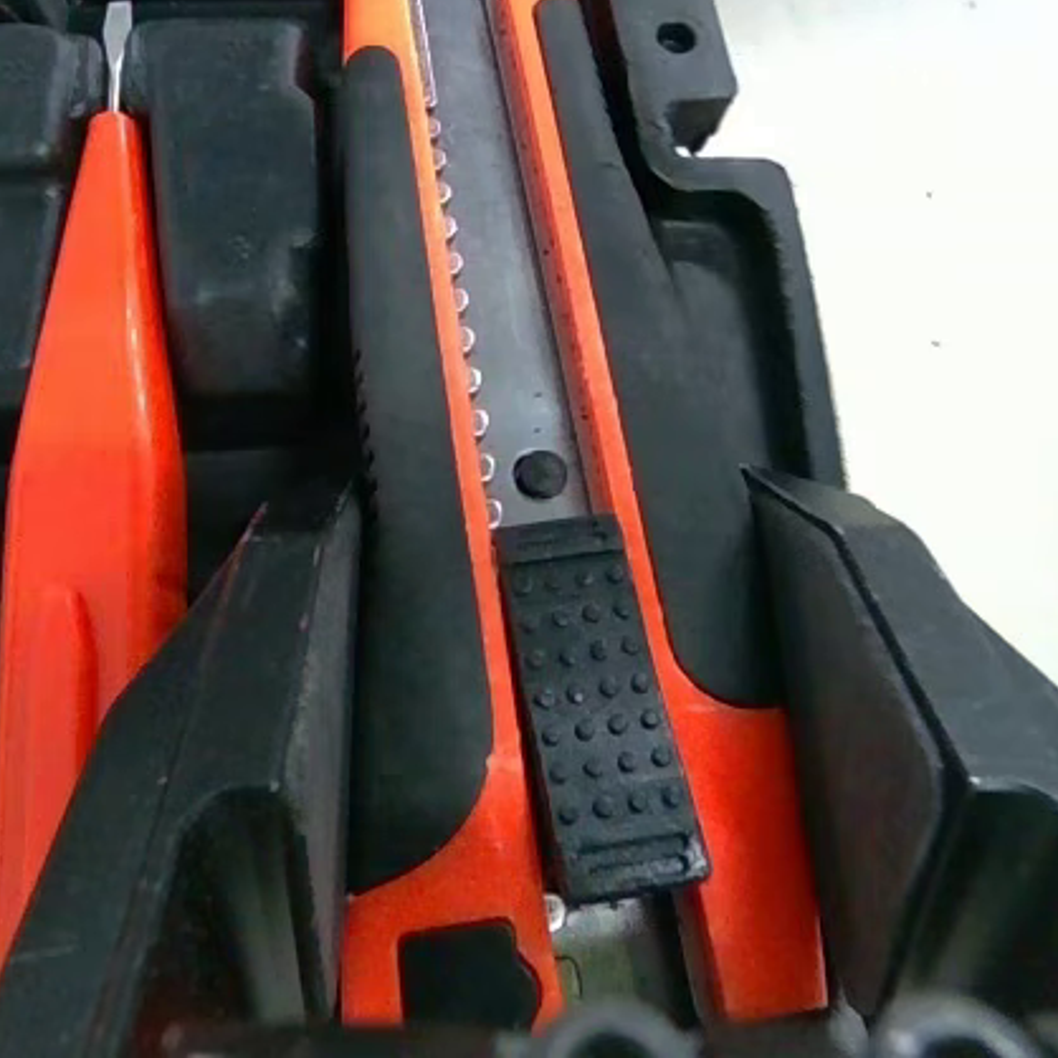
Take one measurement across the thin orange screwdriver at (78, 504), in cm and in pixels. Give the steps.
Real size ≈ 1.5 cm
Endpoints: (8, 500), (182, 511)
Size in pixels = √((182 − 8)² + (511 − 500)²) = 174 px
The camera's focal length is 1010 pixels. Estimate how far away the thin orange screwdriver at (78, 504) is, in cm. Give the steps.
Depth = focal length × real size / size in pixels = 1010 × 1.5 / 174 = 8.7 cm
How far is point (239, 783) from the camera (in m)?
0.061
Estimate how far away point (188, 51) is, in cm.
11.6
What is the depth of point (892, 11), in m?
0.156
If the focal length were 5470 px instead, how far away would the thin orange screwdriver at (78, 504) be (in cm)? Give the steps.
Depth = focal length × real size / size in pixels = 5470 × 1.5 / 174 = 47.2 cm
